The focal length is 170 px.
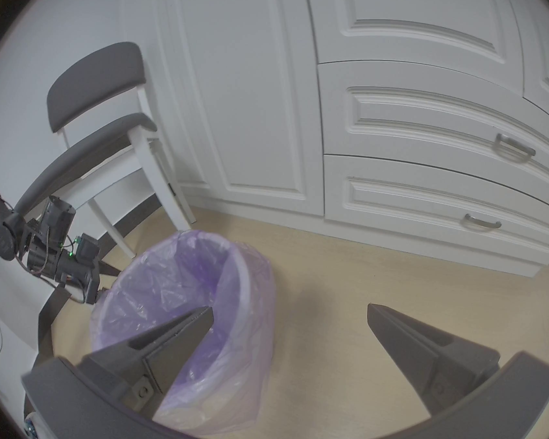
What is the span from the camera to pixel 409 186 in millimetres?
288

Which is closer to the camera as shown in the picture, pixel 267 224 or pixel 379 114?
pixel 379 114

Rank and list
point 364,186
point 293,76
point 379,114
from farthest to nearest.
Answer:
point 364,186
point 293,76
point 379,114

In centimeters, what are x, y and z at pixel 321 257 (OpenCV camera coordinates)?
(13.2, 10.7, 45.8)

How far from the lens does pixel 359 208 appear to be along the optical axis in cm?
38.5

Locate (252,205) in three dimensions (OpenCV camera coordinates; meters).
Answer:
(-0.078, -0.049, 0.602)

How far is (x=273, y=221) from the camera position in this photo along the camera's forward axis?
60.5cm

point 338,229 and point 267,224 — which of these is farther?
point 267,224

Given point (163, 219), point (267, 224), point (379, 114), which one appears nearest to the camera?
point (379, 114)

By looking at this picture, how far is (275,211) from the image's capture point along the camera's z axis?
56.4 cm

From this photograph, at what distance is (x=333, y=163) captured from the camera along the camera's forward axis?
350 millimetres

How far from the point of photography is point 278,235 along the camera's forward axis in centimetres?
56.6

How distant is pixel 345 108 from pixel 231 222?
0.555m

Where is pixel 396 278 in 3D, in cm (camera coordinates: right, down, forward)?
(30.7, 14.9, 34.8)

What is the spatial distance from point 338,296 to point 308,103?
1.405 ft

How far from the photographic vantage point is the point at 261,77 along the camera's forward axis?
29.8 centimetres

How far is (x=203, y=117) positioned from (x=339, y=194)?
0.448 metres

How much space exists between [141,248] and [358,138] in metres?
0.911

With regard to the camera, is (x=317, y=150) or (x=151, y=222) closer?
(x=317, y=150)

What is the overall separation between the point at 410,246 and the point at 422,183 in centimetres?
19.8

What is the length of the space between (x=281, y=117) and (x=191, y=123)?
0.329 metres

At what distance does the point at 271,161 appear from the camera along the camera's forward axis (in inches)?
16.96

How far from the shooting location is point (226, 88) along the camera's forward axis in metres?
0.349
